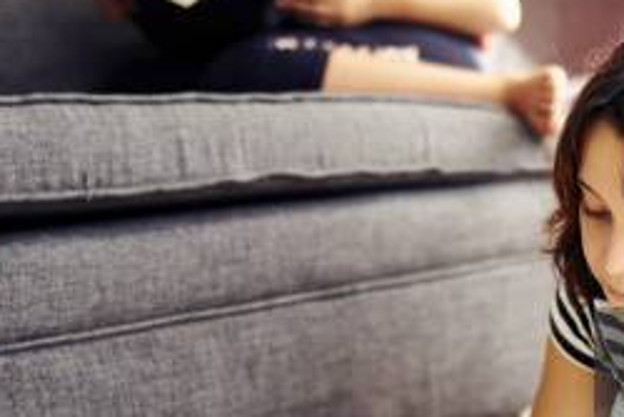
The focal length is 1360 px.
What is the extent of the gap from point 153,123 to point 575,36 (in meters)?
1.28

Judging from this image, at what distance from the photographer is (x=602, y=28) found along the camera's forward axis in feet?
7.79

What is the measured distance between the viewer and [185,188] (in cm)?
132

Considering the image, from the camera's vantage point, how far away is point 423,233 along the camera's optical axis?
153 centimetres

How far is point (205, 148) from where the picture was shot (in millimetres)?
1337

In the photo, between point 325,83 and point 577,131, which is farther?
point 325,83

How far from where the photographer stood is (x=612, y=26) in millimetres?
2370

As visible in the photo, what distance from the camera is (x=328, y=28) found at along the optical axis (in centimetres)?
180

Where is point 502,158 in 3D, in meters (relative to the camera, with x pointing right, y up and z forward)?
(0.23, 0.06, 1.62)

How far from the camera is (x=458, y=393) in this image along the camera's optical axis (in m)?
1.56

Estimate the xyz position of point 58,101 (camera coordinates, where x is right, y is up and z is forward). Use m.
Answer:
(-0.23, 0.10, 1.26)

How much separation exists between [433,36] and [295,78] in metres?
0.26

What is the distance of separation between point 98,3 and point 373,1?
433 mm

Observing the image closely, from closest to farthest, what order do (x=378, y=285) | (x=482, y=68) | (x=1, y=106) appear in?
(x=1, y=106)
(x=378, y=285)
(x=482, y=68)

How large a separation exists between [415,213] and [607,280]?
2.20ft

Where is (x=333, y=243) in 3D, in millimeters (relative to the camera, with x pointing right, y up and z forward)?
(23, -37, 1442)

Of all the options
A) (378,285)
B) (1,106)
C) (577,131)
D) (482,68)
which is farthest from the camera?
(482,68)

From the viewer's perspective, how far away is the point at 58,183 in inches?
48.5

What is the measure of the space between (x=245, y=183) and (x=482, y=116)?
0.36 m

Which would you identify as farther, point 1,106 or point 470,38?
point 470,38

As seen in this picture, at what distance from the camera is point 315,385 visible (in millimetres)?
1424

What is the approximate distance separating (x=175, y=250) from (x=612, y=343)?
0.49 meters
